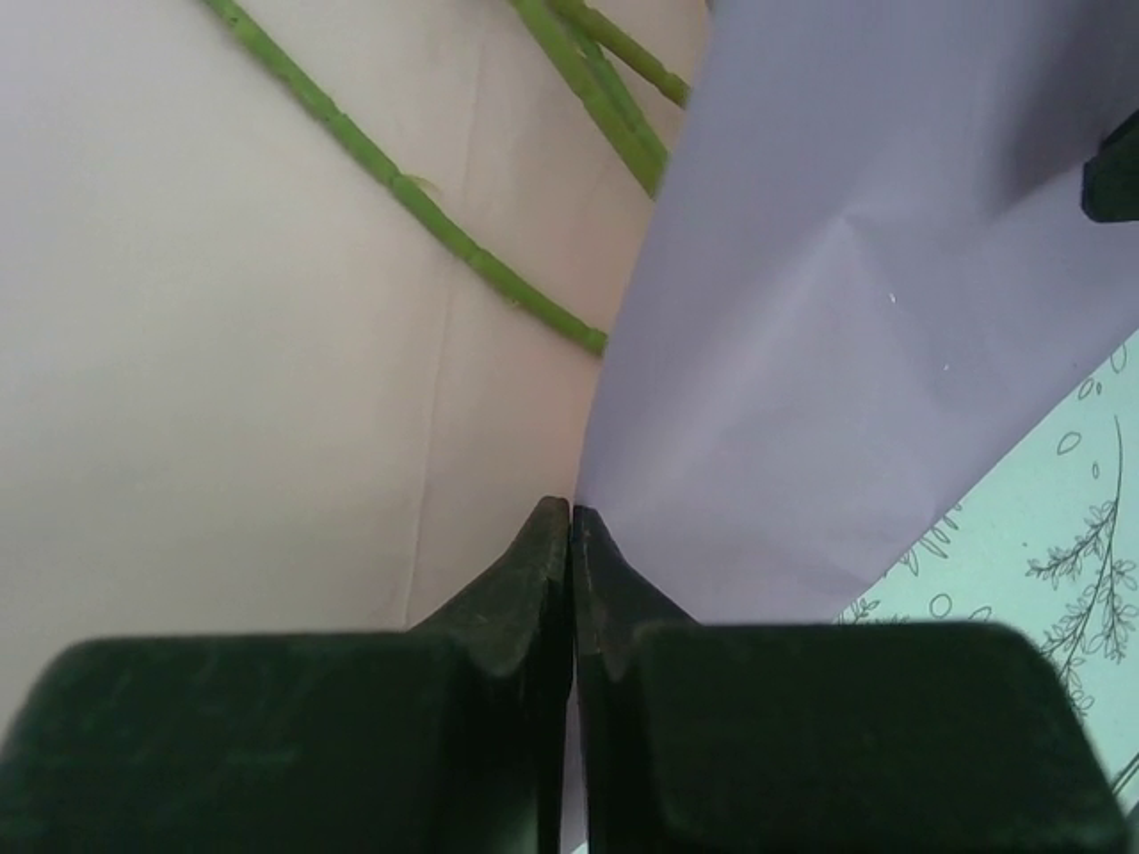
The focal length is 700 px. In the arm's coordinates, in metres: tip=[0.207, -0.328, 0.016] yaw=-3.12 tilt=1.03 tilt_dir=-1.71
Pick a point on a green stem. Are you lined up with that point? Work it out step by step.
Green stem: at (323, 107)
Going straight down, the gripper lands at: (563, 516)
Error right in the image ≈ -0.054 m
Error up in the image ≈ 0.086 m
Image right, in the arm's axes = (cos(yaw), sin(yaw)) = (cos(-3.12), sin(-3.12)) = (-1.000, -0.022)
Image up, in the arm's axes = (-sin(yaw), cos(yaw)) = (0.022, -1.000)
Move = error right · image right + error up · image up = -0.054 · (-1.000, -0.022) + 0.086 · (0.022, -1.000) = (0.056, -0.085) m
Goal = tip + move = (0.207, -0.328) + (0.056, -0.085) = (0.263, -0.413) m
Distance to move = √(0.056² + (-0.085)²) = 0.102 m
Lined up (within 0.02 m)? 0.102 ≥ 0.02, so no
